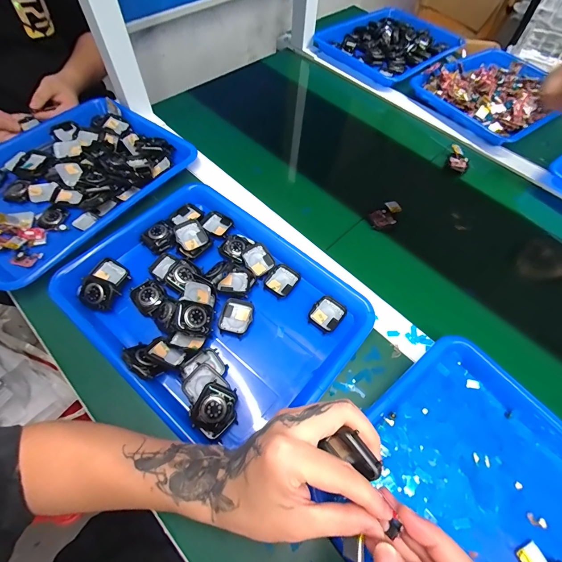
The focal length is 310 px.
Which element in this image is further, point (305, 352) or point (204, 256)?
point (204, 256)

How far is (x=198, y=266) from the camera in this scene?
41.1 cm

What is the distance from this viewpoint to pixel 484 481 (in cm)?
31.1

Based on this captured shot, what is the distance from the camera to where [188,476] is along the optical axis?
0.773ft

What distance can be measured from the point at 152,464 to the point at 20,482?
0.12 metres

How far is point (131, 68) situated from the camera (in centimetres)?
49.5

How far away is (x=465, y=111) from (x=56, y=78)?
0.84 m

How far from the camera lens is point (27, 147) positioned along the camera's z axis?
1.667ft

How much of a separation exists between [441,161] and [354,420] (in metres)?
0.53

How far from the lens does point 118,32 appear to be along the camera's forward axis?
17.69 inches

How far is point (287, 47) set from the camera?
0.73 metres

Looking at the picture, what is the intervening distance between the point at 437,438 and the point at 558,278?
2.858 feet

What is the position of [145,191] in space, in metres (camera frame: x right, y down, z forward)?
(-0.198, -0.132, 0.452)

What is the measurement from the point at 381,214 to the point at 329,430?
356mm

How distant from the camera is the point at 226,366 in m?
0.35

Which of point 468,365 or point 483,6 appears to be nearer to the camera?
point 468,365

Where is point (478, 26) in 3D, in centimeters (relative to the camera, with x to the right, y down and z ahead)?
(89.3, -115.1, 139.9)

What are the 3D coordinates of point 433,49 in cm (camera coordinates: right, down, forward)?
(36.3, -55.1, 73.5)

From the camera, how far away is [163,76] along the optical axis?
118.8cm

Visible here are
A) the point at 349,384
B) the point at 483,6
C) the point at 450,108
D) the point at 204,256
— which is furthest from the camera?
the point at 483,6

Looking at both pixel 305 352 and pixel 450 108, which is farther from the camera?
pixel 450 108

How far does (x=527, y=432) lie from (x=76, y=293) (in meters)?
0.54

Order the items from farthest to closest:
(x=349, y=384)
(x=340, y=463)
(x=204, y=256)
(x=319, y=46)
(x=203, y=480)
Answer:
1. (x=319, y=46)
2. (x=204, y=256)
3. (x=349, y=384)
4. (x=203, y=480)
5. (x=340, y=463)
